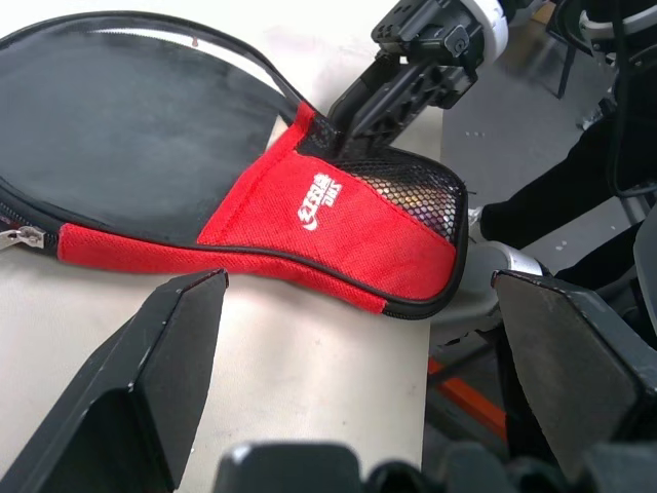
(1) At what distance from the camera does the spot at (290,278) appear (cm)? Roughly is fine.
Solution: 22
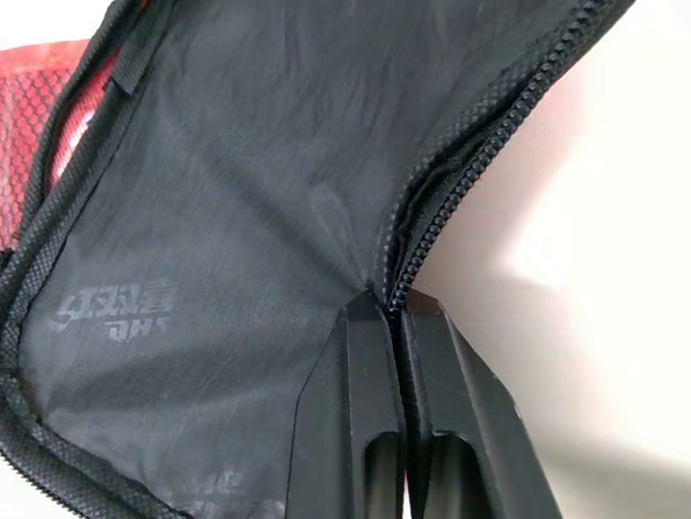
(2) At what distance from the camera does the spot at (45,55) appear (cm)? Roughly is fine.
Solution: 16
